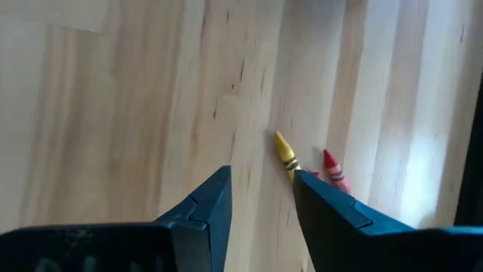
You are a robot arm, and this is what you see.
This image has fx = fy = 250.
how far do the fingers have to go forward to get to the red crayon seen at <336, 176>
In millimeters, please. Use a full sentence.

In the gripper's forward direction, the gap from the tips to the red crayon seen at <336, 176> measures 50 mm.

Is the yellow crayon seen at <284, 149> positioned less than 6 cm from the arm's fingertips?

yes

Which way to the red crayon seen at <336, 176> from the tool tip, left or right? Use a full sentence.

The red crayon seen at <336, 176> lies to the gripper's right.

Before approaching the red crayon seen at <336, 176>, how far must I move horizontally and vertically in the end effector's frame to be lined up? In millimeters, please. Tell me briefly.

Shift 50 mm to the right and 28 mm down.

